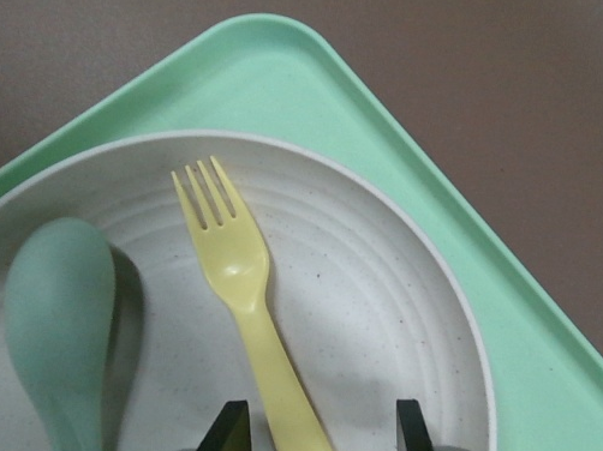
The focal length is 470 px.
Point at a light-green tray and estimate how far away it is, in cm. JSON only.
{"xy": [258, 73], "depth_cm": 20.0}
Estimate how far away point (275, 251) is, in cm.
18.2
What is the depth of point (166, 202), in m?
0.18
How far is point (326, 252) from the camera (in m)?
0.18
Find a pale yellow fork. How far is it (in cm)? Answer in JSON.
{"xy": [228, 244], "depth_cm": 17.5}
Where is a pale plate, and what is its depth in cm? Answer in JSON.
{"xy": [376, 322], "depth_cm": 17.9}
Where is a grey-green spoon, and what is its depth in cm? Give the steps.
Pixel: (60, 281)
Edges: (50, 444), (64, 218)
Apparent size = sqrt((64 - 50)^2 + (444 - 218)^2) = 226 px
Real size ≈ 7.8 cm
Depth = focal length * real size / apparent size = 470 * 7.8 / 226 = 16.2 cm
